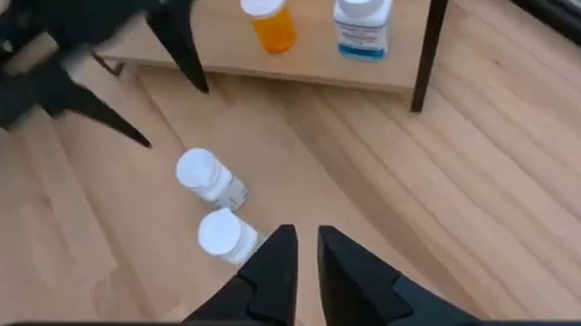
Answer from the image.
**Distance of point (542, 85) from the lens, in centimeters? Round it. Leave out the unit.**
40

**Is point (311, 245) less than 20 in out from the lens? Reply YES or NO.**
YES

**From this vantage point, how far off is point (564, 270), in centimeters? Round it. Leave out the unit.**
34

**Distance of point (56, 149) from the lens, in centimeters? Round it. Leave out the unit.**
51

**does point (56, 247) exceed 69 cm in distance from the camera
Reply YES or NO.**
NO

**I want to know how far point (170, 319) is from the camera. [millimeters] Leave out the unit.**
395

